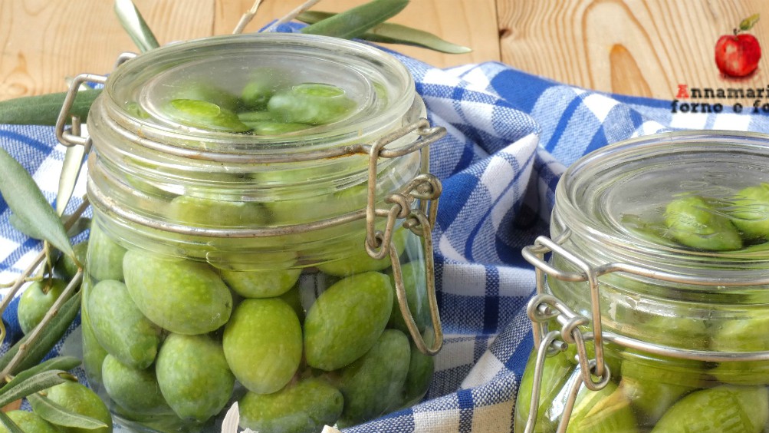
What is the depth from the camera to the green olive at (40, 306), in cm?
127.1
